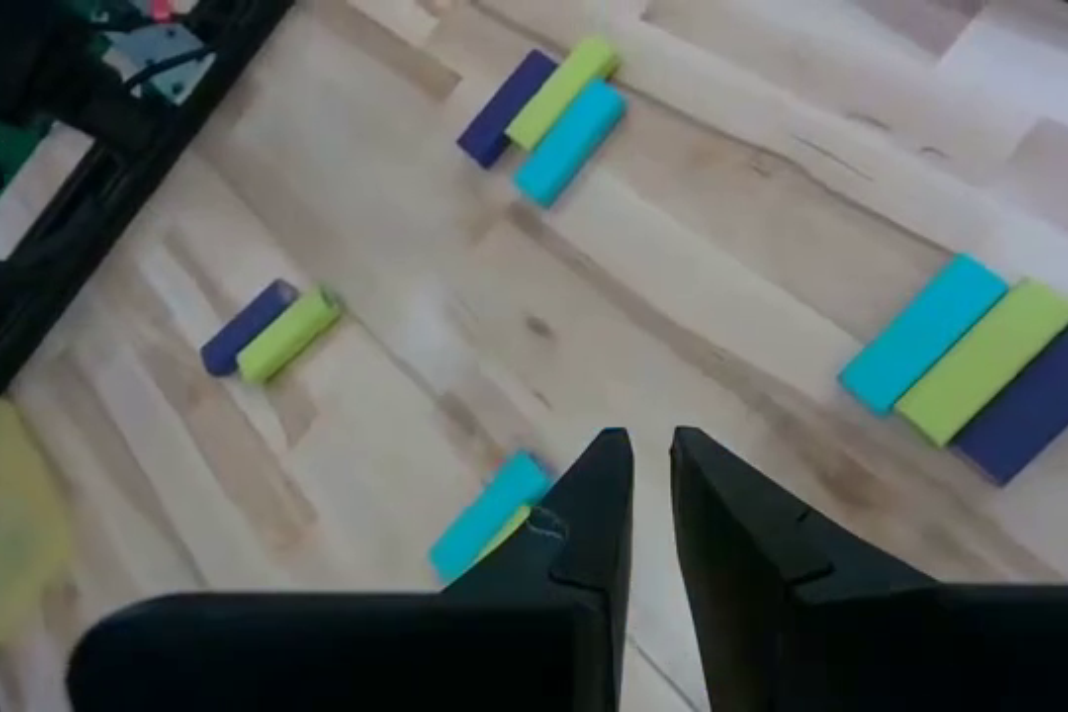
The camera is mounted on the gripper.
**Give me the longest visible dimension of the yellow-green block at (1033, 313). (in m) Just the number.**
0.077

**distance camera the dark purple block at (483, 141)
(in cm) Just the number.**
38.7

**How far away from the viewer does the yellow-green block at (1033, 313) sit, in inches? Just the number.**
10.2

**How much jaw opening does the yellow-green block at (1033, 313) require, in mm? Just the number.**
24

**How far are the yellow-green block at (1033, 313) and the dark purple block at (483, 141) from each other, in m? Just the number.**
0.299

